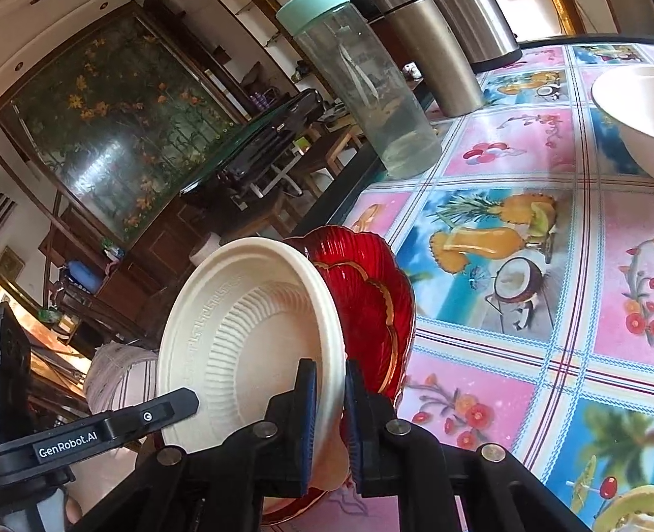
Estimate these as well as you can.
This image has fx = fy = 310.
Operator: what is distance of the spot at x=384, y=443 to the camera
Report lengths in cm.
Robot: 7.2 centimetres
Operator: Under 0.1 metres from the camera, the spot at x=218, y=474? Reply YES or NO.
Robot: YES
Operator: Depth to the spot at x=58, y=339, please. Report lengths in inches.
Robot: 72.8 inches
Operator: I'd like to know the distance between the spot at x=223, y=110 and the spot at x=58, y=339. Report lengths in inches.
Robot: 109.3 inches
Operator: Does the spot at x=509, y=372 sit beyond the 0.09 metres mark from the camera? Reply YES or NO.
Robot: YES
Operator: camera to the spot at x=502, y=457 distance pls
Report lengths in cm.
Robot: 5.9 centimetres
